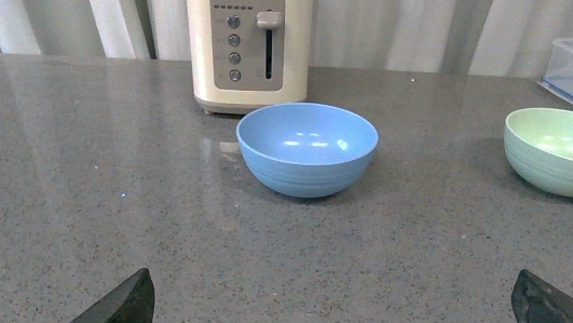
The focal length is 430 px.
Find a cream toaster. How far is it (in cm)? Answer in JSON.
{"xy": [250, 32], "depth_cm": 49.6}
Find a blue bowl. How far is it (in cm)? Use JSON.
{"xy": [307, 149], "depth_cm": 47.7}
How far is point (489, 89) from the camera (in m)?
0.717
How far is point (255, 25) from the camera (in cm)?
49.2
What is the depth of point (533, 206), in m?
0.416
